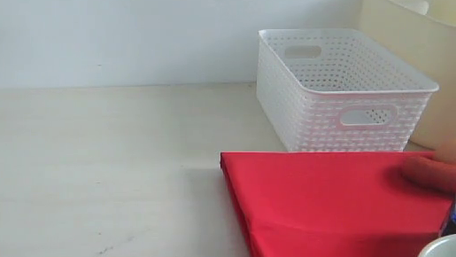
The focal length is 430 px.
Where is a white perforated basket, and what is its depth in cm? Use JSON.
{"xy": [333, 73], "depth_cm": 65.8}
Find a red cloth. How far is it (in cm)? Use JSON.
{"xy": [336, 226], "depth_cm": 39.0}
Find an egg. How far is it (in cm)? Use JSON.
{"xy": [444, 154], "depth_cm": 48.2}
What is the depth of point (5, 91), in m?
0.652
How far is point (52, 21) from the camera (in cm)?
61.2
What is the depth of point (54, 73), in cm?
65.6
